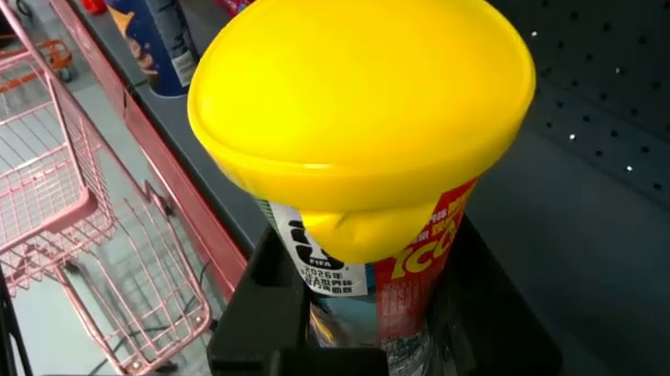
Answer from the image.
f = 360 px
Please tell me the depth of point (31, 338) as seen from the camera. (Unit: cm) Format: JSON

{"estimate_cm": 121.2}

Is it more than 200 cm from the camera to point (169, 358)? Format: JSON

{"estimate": false}

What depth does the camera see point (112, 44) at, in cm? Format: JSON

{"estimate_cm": 49.6}

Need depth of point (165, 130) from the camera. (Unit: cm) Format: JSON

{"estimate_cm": 38.7}

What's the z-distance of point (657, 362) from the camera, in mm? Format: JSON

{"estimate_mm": 233}

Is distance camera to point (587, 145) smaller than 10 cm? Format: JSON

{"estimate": false}

